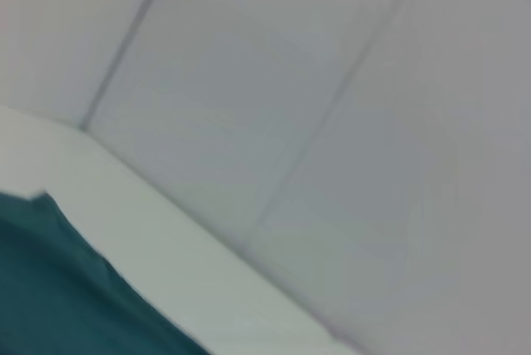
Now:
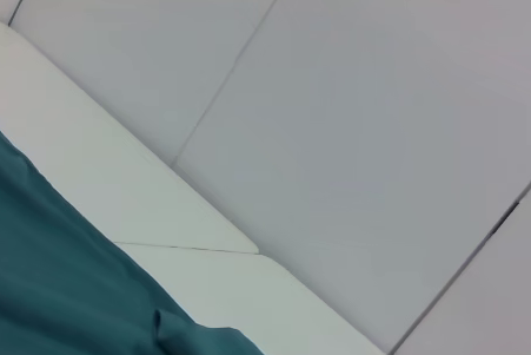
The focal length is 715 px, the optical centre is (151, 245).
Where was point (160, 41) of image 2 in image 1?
[224, 138]
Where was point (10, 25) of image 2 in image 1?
[83, 130]
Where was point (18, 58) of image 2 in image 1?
[91, 160]
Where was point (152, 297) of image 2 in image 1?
out of view
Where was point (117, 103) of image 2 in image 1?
[184, 196]
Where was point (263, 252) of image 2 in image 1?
[335, 336]
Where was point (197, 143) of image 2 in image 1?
[264, 232]
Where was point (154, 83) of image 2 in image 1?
[220, 176]
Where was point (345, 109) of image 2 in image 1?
[411, 195]
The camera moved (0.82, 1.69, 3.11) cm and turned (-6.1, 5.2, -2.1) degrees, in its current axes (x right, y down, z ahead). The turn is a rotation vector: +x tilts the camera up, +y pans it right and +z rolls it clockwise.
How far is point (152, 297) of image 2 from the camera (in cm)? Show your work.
In image 1: out of view, so can't triangulate
Depth by eye ≈ 55.7 cm
